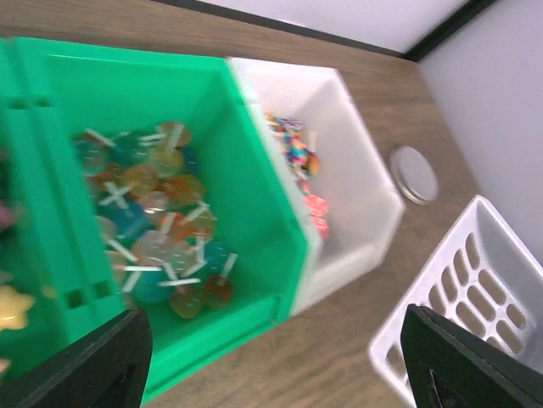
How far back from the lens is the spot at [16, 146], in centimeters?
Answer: 13.5cm.
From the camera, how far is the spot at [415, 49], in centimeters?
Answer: 67.5cm.
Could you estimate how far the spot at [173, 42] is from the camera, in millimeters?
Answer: 314mm.
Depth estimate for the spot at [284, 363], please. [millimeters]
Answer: 255mm.
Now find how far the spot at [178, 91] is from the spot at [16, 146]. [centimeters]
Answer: 10.9cm.
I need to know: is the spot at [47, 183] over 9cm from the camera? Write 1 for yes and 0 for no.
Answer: 1
